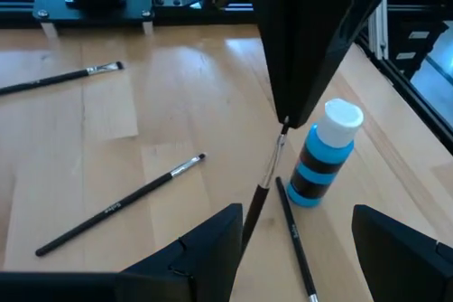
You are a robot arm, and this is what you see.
If the robot was trying to centre the blue-banded bottle at (328, 147), did its aim overshoot to the left? yes
Which side edge, left or right, could the white cap at (340, 122) reach only after the longer sideways trip? left
